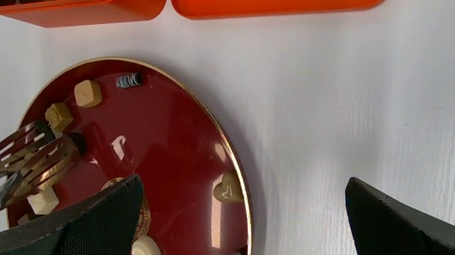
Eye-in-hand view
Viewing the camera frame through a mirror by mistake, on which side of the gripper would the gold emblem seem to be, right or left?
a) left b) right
b
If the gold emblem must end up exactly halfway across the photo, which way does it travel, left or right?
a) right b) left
a
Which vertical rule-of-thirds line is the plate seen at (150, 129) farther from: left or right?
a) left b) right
b
